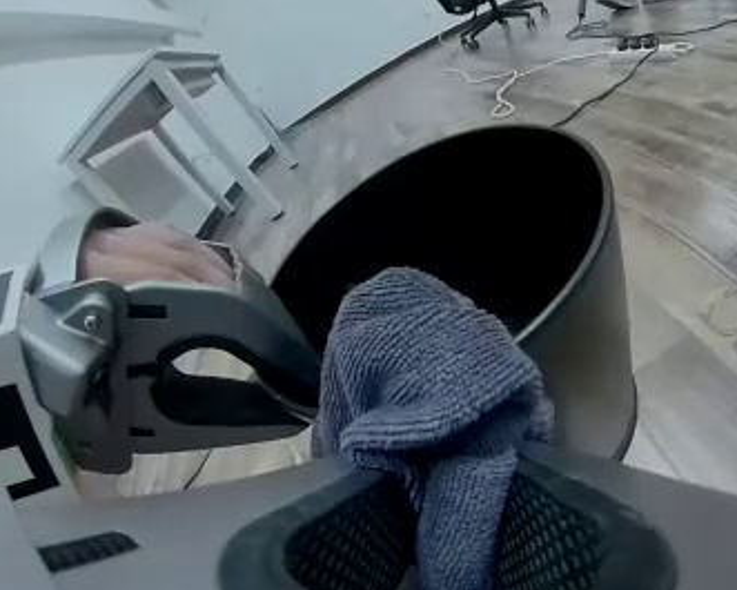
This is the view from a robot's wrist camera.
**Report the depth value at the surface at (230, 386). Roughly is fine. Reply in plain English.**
From the lens, the surface at (230, 386) is about 19 cm away.

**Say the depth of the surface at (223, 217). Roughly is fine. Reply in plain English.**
The surface at (223, 217) lies at roughly 210 cm from the camera.

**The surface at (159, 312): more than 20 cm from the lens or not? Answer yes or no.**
no

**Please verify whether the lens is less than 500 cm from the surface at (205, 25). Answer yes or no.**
yes

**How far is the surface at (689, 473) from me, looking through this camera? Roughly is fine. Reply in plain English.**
The camera sees the surface at (689, 473) at a depth of 18 cm.

